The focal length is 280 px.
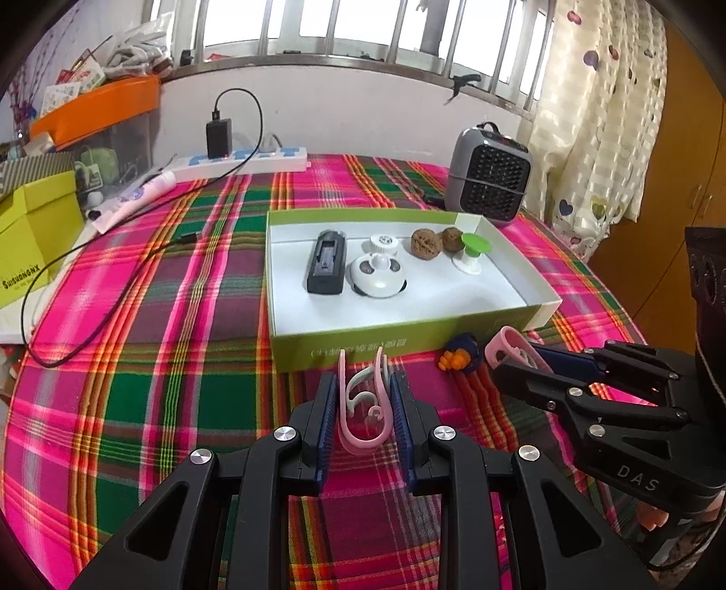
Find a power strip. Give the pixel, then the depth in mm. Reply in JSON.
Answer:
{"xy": [277, 161], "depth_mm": 386}

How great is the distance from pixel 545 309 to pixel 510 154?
218 millimetres

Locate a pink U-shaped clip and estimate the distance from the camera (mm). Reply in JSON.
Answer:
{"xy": [360, 446], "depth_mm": 103}

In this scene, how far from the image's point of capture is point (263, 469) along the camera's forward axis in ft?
0.204

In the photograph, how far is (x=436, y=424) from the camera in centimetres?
8.4

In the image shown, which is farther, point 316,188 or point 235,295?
point 316,188

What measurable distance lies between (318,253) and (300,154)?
0.289 metres

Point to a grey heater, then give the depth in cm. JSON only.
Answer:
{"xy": [491, 177], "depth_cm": 30.6}

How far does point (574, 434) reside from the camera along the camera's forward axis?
81 mm

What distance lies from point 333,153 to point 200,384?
1.886ft

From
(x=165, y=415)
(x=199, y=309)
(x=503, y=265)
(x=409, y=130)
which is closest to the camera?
(x=165, y=415)

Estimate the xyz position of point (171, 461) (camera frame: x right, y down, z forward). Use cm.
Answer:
(-10.7, 8.6, 11.1)

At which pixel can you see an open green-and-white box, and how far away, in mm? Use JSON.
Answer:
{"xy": [408, 338], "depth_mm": 170}

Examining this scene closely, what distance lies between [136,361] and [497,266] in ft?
1.148

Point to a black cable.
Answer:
[118,302]

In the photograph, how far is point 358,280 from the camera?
217 mm

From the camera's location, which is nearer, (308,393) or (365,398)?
(365,398)

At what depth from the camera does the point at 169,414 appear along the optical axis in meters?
0.130

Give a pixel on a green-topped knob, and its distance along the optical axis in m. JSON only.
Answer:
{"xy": [474, 252], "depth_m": 0.256}

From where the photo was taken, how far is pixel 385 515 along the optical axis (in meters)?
0.114

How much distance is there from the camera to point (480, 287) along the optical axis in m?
0.255

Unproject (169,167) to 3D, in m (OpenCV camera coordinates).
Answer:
(-0.328, -0.239, 0.345)

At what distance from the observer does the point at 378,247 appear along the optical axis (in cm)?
24.4
